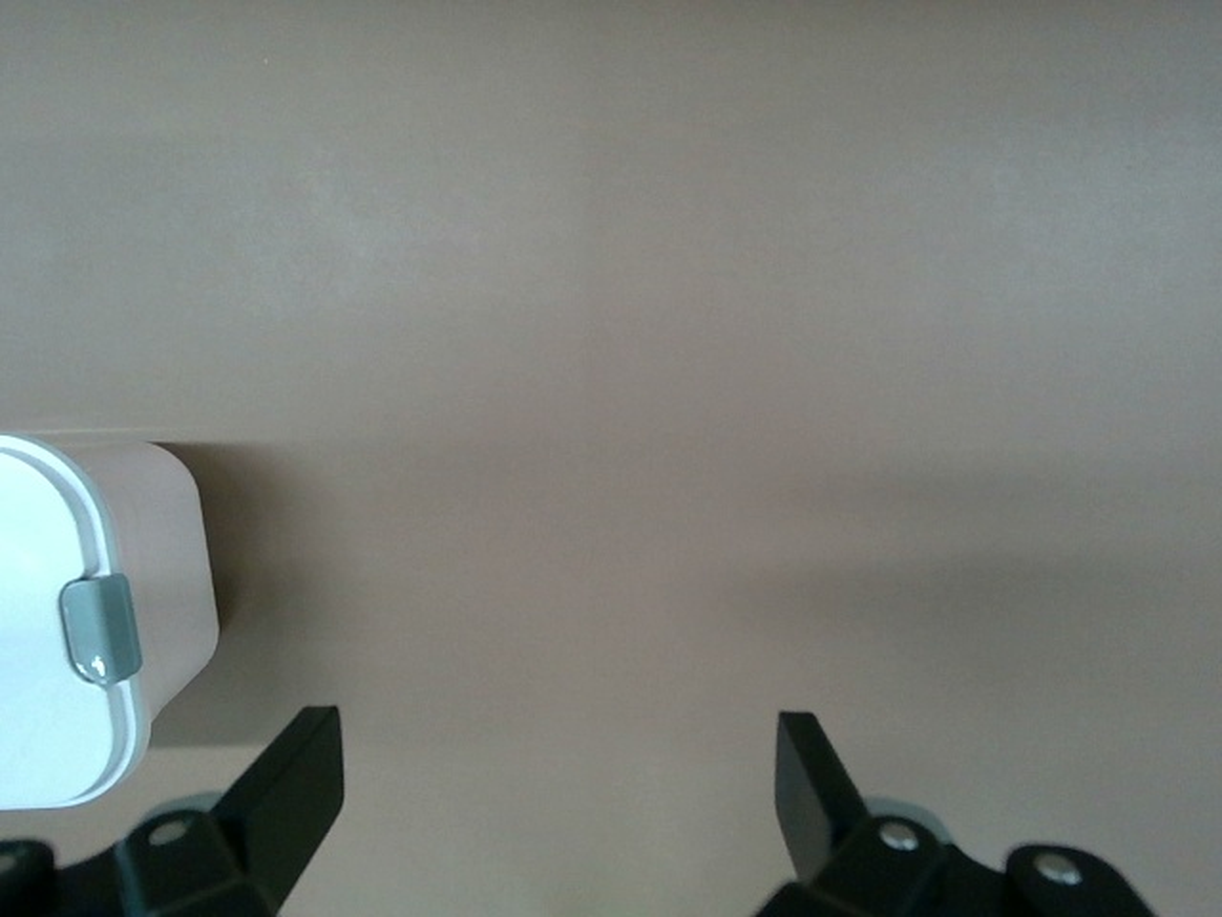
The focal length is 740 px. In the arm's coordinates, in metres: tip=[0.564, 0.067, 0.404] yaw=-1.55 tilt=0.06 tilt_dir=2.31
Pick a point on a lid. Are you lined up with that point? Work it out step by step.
Lid: at (73, 734)
Going straight down, the gripper lands at: (622, 456)
Error right in the picture ~ -0.329 m
Error up in the picture ~ -0.145 m
Picture right, in the arm's axes = (cos(yaw), sin(yaw)) = (cos(-1.55), sin(-1.55)) = (0.021, -1.000)
Picture up, in the arm's axes = (-sin(yaw), cos(yaw)) = (1.000, 0.021)
Move = error right * picture right + error up * picture up = -0.329 * (0.021, -1.000) + (-0.145) * (1.000, 0.021) = (-0.152, 0.326) m
Goal = tip + move = (0.564, 0.067) + (-0.152, 0.326) = (0.412, 0.393) m
Distance to move = sqrt((-0.152)**2 + 0.326**2) = 0.360 m
Lined up (within 0.02 m)? 0.360 >= 0.02, so no
